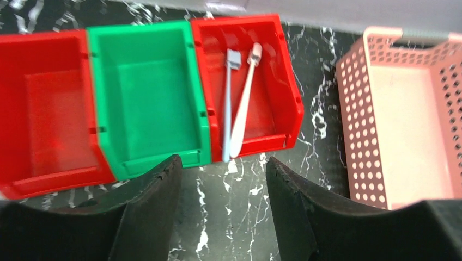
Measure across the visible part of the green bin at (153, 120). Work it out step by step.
Real size ~ 11.9 cm
Opposite edges: (95, 105), (201, 86)
Size in pixels = sqrt((201 - 95)**2 + (105 - 86)**2) = 108 px
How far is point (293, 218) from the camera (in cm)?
8.6
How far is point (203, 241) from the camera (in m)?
0.322
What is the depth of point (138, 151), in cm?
32.8
